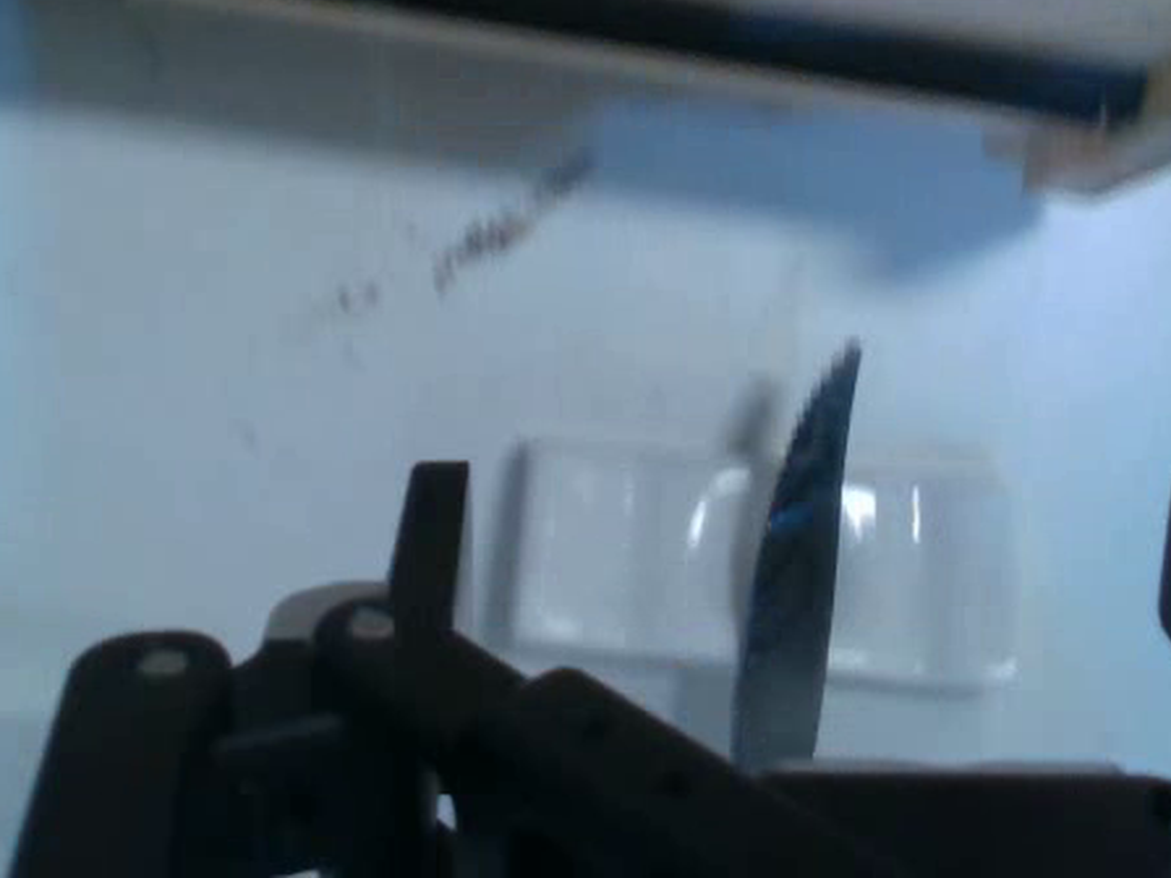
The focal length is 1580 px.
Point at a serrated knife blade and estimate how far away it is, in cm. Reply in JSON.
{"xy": [801, 526], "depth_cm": 31.3}
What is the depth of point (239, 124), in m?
0.345
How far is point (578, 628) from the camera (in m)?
0.316
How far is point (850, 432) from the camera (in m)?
0.343
